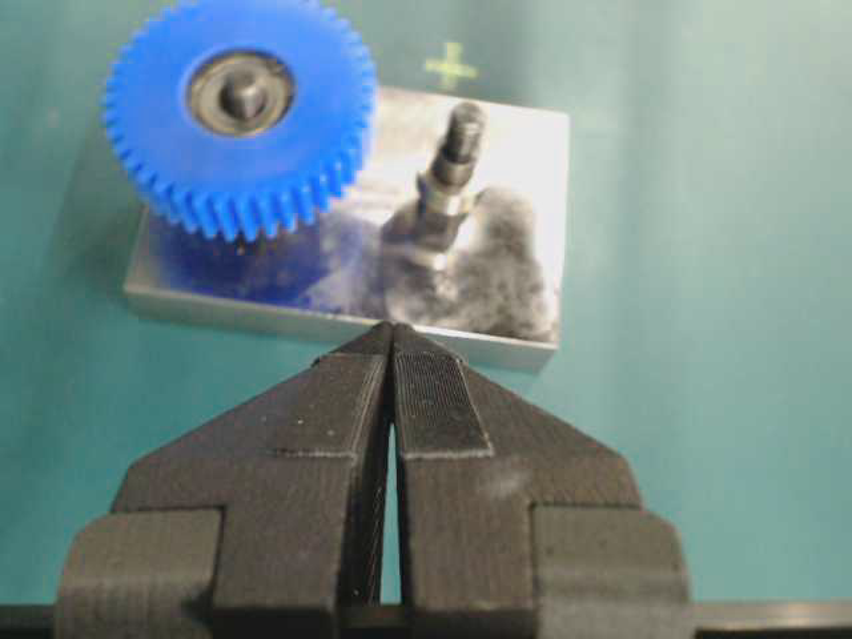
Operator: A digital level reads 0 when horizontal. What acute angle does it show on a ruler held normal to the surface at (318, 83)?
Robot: 80°
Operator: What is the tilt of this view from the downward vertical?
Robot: 25°
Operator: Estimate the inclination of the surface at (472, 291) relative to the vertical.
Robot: 89°
